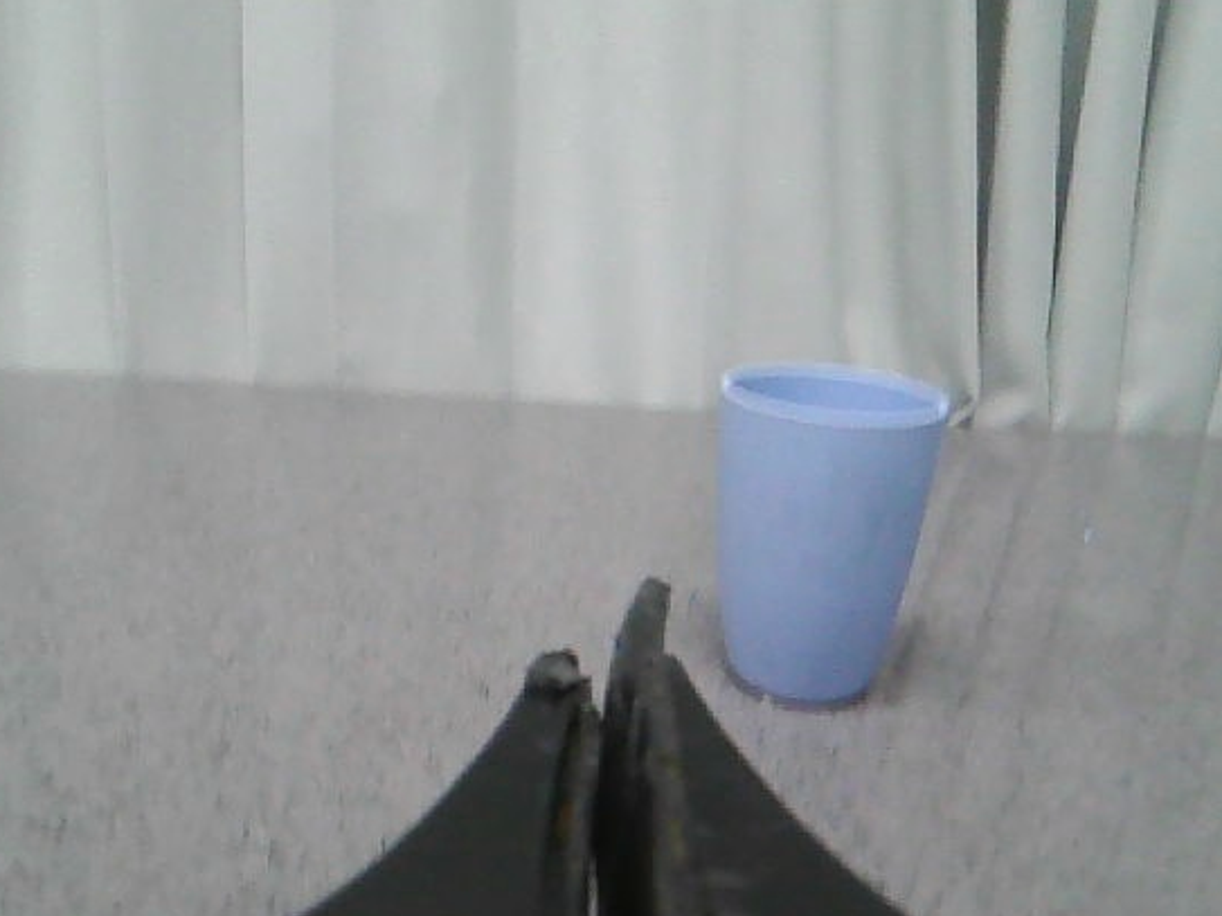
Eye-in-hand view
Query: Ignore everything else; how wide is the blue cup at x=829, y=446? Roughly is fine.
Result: 7 cm
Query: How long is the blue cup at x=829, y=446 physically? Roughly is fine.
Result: 13 cm
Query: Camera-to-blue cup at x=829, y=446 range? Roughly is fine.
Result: 36 cm
